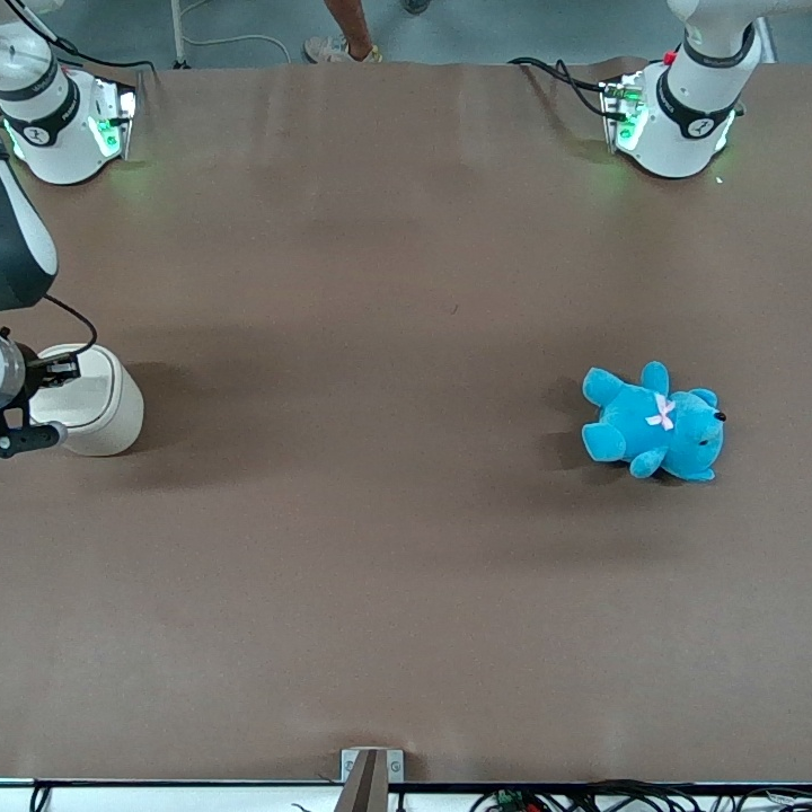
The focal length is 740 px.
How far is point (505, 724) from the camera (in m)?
0.978
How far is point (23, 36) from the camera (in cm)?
106.8
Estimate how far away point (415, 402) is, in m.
1.141
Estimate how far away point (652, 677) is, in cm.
99.6
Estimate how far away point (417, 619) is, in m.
1.027
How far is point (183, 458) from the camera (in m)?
1.116
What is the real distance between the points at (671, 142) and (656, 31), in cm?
153.9
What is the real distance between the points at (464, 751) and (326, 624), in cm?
24.2
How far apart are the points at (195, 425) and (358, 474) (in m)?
0.260
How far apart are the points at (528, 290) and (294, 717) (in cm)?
73.3
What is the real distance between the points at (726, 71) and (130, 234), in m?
0.951
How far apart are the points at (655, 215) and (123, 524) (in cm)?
99.1
